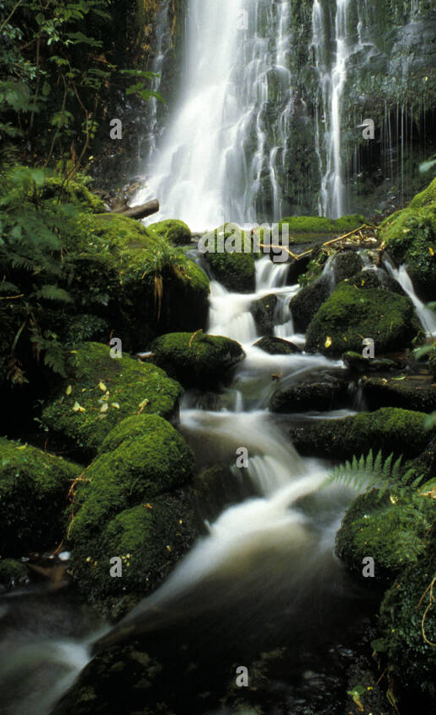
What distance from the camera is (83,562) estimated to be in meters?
3.69

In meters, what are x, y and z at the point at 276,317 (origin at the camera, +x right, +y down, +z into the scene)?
(0.81, -0.58, 7.87)

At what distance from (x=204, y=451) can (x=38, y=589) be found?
5.81 feet

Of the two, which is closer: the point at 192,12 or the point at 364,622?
the point at 364,622

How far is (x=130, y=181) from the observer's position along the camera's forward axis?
13.6 m

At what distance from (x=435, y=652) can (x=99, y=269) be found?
14.0 ft

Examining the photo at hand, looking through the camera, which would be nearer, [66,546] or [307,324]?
[66,546]

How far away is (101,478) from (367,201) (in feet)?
31.8

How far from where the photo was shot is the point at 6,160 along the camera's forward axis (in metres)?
6.63

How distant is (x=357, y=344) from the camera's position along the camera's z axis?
6.52 meters

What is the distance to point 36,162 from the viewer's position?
5.82m

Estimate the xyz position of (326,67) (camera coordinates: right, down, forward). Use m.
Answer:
(2.49, -6.69, 12.37)

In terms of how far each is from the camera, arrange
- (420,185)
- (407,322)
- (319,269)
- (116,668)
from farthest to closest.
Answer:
(420,185) > (319,269) > (407,322) > (116,668)

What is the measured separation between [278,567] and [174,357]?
2510 mm

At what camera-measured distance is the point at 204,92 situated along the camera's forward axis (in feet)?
45.0

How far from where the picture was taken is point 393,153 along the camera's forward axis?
11.6 m

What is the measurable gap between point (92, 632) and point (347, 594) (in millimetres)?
1464

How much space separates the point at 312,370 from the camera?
21.1 feet

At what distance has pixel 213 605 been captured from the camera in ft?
11.9

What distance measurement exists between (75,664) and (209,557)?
105 centimetres

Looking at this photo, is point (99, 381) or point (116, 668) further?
point (99, 381)

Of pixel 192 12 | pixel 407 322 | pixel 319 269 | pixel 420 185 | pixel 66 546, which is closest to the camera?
pixel 66 546

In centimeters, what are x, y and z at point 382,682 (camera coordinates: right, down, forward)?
(77, 149, 287)
